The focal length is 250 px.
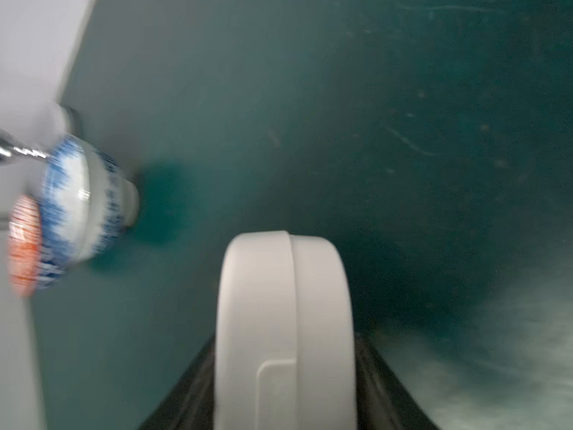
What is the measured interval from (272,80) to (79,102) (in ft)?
1.166

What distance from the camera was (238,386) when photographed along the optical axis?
6.5cm

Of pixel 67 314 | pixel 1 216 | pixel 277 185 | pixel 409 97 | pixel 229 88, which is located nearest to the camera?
pixel 409 97

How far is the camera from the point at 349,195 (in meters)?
0.139

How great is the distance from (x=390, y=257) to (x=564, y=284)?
6.2cm

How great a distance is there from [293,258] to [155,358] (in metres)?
0.242

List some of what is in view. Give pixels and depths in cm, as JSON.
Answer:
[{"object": "blue-patterned bowl", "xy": [82, 207], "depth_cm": 21.5}]

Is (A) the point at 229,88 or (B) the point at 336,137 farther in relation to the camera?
(A) the point at 229,88

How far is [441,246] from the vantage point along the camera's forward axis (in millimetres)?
115

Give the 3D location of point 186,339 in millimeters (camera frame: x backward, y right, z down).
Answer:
(-220, -87, 101)

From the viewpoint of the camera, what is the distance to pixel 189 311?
21.8cm

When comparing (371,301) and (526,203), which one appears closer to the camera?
(526,203)

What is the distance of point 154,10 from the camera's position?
0.256m

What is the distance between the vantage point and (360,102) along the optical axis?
137 mm

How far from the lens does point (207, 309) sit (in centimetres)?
20.5

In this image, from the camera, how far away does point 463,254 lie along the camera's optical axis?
110mm

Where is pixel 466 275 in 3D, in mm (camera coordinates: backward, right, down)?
(-109, 79, 25)

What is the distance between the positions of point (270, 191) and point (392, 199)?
7.9cm
